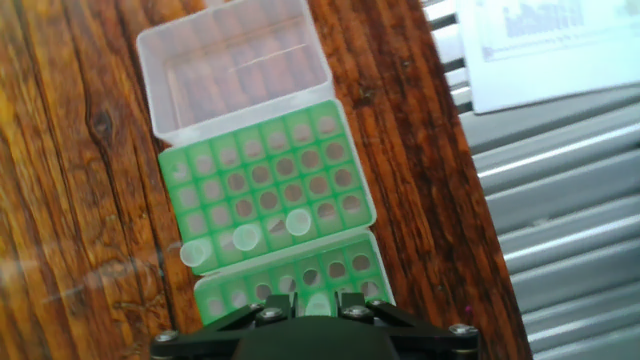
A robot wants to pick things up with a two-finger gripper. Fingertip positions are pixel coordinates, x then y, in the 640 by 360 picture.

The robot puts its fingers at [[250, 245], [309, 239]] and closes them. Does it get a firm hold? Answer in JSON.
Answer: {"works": false, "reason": "slips"}

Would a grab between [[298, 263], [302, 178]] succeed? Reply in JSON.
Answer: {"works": true}

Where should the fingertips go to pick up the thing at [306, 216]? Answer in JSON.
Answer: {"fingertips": [[270, 221], [329, 220]]}

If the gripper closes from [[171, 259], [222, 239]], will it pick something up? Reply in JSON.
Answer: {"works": true}

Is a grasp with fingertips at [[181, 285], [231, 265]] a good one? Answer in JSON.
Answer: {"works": false, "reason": "slips"}

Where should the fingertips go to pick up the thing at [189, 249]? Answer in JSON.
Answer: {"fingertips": [[172, 260], [224, 247]]}

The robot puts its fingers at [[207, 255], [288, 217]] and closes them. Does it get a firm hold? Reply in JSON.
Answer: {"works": false, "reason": "blocked"}

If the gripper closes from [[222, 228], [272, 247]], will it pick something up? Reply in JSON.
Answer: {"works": true}

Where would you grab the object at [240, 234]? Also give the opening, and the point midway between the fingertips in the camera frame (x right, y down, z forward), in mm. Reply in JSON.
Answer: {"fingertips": [[231, 212], [263, 261]], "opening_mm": 37, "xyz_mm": [-48, 38, 285]}

